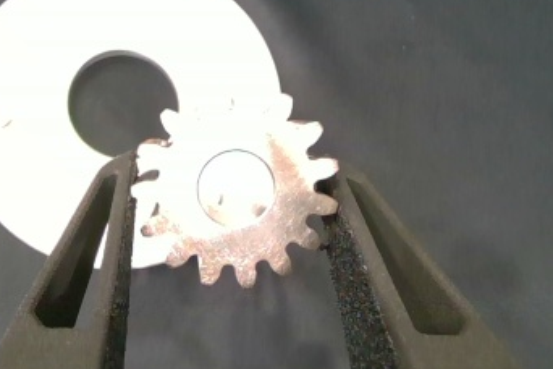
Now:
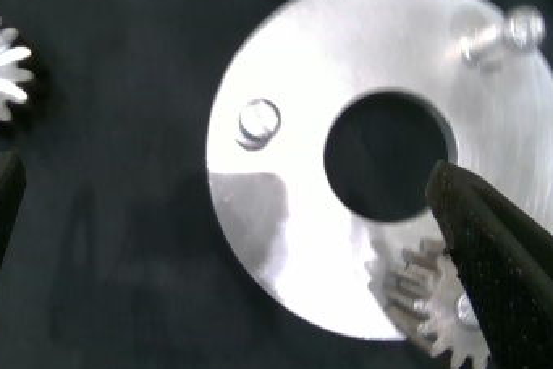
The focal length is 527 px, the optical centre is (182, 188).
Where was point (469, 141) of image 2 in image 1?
[185, 75]
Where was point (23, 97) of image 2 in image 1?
out of view
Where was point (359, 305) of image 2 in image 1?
hidden
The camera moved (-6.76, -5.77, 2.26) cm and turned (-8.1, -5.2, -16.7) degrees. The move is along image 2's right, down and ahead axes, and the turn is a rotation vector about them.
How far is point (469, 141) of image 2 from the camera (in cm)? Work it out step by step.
Same point in image 1: (185, 75)
Lens distortion: small
Without the rotation = (185, 75) rotated by (8.1, 5.2, 16.7) degrees = (279, 7)
Disparity in x = 279 − 469 = -190 px
Pixels from centre = 279 − 182 = 97 px
Depth = (focal length × move right − pixels from centre × move ahead) / disparity = (527 × (-6.76) − 97 × 2.26) / (-190) = (-3562.52 − 219.22) / (-190) = -3781.74 / (-190) = 19.9 cm
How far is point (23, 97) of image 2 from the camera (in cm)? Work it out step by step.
Same point in image 1: out of view, so can't triangulate
Depth by eye ≈ 18.3 cm
